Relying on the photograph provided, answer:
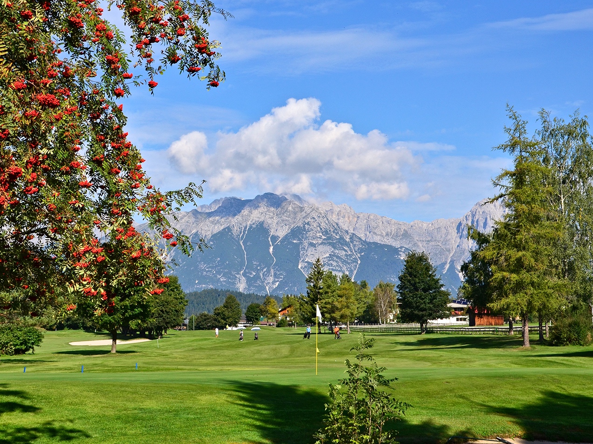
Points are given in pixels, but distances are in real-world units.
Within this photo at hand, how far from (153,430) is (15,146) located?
32.5 feet

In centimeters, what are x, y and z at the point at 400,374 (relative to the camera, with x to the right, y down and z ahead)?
(449, 662, 2753)

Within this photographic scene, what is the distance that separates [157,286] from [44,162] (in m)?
2.43

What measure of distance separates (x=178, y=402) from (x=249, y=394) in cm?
297

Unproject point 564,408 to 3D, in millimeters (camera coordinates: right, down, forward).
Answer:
(8626, 6023, 20492)

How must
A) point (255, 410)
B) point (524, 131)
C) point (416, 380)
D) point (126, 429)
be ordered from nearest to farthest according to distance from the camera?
point (126, 429)
point (255, 410)
point (416, 380)
point (524, 131)

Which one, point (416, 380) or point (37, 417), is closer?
point (37, 417)

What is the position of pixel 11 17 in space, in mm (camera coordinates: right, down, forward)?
(-3573, -2563, 7994)

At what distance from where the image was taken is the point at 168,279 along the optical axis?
907 centimetres

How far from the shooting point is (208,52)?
9.98m

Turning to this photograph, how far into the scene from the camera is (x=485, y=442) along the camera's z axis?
16108mm

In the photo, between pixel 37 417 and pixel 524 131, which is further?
pixel 524 131

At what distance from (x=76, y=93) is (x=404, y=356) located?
40335 millimetres

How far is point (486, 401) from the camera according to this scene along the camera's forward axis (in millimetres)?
21011

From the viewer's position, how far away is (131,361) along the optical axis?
44670 millimetres

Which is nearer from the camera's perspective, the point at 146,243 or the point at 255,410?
the point at 146,243

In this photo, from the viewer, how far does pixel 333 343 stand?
66.2m

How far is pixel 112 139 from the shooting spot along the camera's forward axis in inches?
367

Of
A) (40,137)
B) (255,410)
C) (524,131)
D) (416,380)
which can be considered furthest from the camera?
(524,131)

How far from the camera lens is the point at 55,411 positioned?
1636 centimetres

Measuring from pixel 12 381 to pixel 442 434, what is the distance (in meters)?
14.9

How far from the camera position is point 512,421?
18108mm

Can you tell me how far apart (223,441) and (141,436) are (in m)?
1.97
